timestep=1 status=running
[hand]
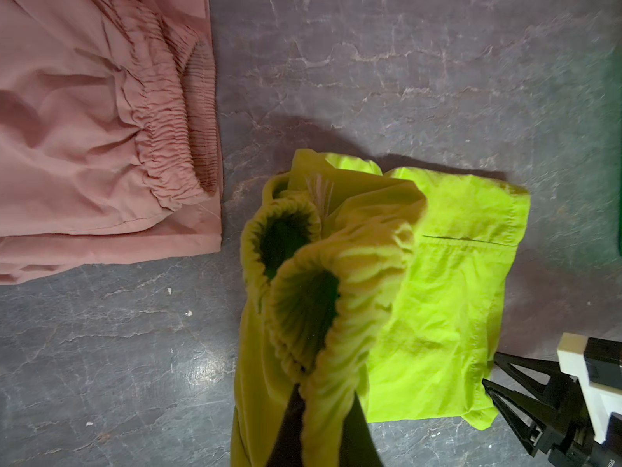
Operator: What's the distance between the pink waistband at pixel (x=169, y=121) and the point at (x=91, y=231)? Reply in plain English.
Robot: Between the pink waistband at pixel (x=169, y=121) and the point at (x=91, y=231), the distance is 10.4cm.
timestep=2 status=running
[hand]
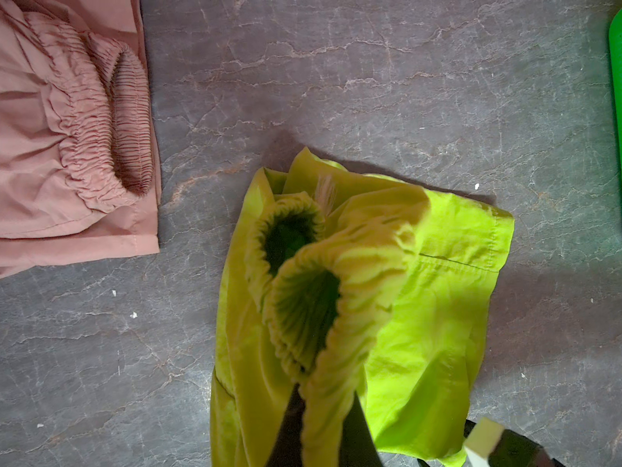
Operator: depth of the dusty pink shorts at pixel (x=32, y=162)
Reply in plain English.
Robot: From where the picture was taken, the dusty pink shorts at pixel (x=32, y=162) are about 21.6cm away.
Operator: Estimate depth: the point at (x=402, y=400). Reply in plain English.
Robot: Seen from the camera, the point at (x=402, y=400) lies at a depth of 29.2cm.
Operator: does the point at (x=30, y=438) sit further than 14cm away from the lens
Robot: yes
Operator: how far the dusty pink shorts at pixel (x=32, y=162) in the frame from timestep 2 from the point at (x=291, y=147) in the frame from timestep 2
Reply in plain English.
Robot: The direct distance between the dusty pink shorts at pixel (x=32, y=162) in the frame from timestep 2 and the point at (x=291, y=147) in the frame from timestep 2 works out to 21.6cm.
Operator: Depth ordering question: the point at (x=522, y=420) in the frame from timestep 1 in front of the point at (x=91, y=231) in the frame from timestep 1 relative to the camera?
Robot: no
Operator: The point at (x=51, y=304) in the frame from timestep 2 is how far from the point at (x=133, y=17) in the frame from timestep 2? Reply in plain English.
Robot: The Euclidean distance from the point at (x=133, y=17) in the frame from timestep 2 to the point at (x=51, y=304) in the frame from timestep 2 measures 27.6cm.
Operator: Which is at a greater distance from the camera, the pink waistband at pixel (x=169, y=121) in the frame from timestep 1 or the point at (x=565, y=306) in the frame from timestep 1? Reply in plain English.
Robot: Between the pink waistband at pixel (x=169, y=121) in the frame from timestep 1 and the point at (x=565, y=306) in the frame from timestep 1, the object deeper in the scene is the point at (x=565, y=306) in the frame from timestep 1.
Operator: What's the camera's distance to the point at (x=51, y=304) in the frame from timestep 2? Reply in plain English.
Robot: The depth of the point at (x=51, y=304) in the frame from timestep 2 is 27.5cm.
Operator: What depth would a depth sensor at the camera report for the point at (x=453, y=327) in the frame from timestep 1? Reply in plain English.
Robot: Looking through the camera, the point at (x=453, y=327) in the frame from timestep 1 is about 32.2cm away.
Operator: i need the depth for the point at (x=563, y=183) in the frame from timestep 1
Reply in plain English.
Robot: The distance from the camera to the point at (x=563, y=183) in the frame from timestep 1 comes out to 36.1cm.
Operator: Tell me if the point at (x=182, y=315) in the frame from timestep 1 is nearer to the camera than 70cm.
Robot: yes
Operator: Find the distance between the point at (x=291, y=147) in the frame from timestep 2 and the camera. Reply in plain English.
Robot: The camera sees the point at (x=291, y=147) in the frame from timestep 2 at a depth of 29.3cm.
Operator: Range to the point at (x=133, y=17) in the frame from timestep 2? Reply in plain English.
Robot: In camera coordinates, the point at (x=133, y=17) in the frame from timestep 2 has a depth of 25.8cm.
